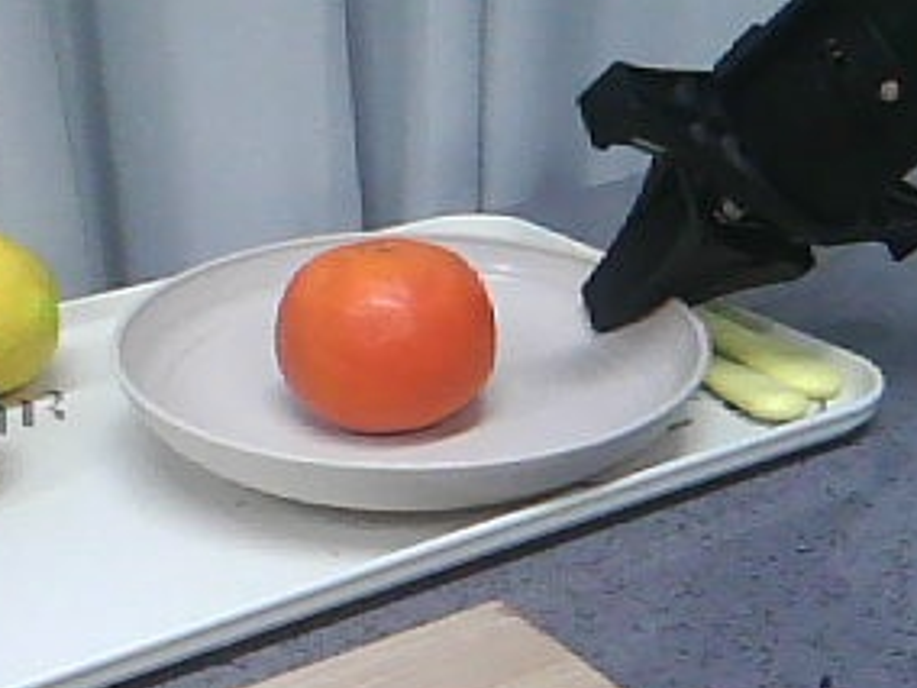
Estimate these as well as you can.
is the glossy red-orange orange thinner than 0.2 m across Yes
